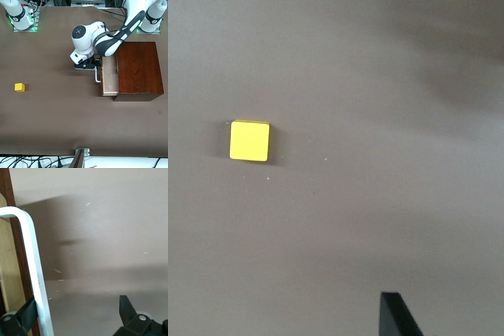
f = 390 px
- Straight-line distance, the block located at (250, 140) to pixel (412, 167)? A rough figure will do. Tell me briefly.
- About 245 millimeters, straight-line.
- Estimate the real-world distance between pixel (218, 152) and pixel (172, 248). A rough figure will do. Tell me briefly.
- They're about 163 millimeters apart.
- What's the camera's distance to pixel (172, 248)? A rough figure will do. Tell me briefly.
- It's about 561 millimeters away.
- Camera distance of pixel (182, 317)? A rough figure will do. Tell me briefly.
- Close to 582 millimeters.
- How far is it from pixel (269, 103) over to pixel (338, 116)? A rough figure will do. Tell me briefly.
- About 101 millimeters.
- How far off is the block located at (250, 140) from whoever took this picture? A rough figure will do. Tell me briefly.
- I'd estimate 500 millimeters.
